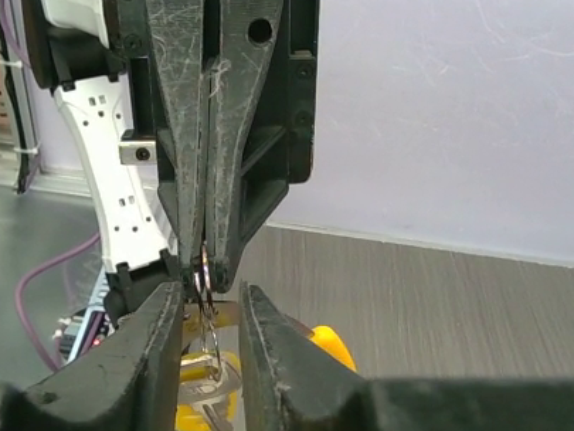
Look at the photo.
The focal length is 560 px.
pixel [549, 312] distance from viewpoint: 81.2 cm
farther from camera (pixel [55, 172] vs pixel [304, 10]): pixel [55, 172]
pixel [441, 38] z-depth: 73.1 cm
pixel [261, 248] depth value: 81.7 cm
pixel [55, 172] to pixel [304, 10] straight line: 74.7 cm
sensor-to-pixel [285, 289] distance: 76.3 cm
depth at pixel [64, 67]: 50.8 cm
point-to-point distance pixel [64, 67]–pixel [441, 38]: 46.7 cm
